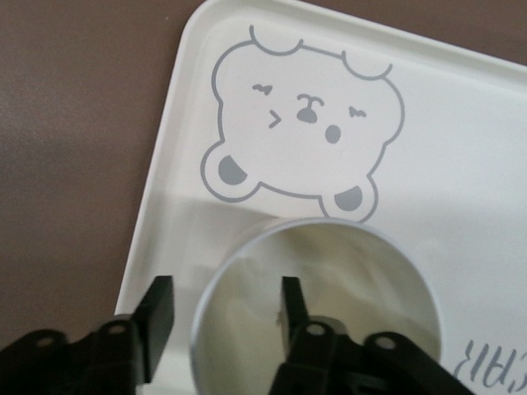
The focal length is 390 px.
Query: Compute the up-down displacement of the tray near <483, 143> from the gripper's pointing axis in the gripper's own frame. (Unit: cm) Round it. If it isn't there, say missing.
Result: Relative to where the jaws point in the wrist view, the tray near <483, 143> is 7 centimeters up.
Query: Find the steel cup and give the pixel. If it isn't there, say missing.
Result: missing
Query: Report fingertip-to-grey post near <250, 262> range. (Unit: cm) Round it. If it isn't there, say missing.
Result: missing
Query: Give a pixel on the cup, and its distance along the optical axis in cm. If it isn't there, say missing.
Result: <347, 289>, 19 centimeters
